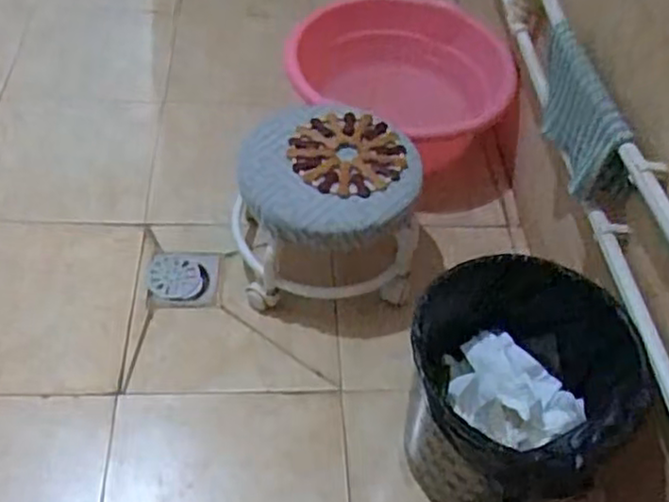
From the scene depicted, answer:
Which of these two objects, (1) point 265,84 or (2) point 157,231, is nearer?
(2) point 157,231

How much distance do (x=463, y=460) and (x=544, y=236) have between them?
52.3cm

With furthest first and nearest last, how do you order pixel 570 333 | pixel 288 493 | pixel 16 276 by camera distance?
pixel 16 276 → pixel 288 493 → pixel 570 333

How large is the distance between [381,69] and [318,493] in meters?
0.81

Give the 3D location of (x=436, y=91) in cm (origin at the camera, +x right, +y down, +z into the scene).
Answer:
(20.4, -32.0, 138.1)

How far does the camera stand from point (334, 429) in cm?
91.2

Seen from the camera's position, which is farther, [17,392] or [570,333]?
[17,392]

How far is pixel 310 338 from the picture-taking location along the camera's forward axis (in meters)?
0.99

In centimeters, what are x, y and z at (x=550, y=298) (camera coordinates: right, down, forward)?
(24.1, 5.3, 78.2)

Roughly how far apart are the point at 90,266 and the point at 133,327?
14.1cm

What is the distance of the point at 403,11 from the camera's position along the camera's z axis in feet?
4.06

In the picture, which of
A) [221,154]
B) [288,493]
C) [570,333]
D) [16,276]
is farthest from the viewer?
[221,154]

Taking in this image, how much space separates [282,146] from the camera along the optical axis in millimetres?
951

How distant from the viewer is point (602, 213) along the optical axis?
81.3 cm

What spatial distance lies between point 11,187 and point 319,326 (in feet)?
1.86

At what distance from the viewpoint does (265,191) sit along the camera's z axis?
3.001 ft

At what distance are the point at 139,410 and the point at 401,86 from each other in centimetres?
80.4

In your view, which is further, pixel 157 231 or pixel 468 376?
pixel 157 231

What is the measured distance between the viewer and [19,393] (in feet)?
2.99

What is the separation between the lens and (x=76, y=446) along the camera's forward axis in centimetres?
87.8

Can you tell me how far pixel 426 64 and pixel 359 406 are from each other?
697 millimetres

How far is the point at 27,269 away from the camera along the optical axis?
1050mm

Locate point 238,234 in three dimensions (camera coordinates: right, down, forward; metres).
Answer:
(-0.141, -0.024, 1.013)
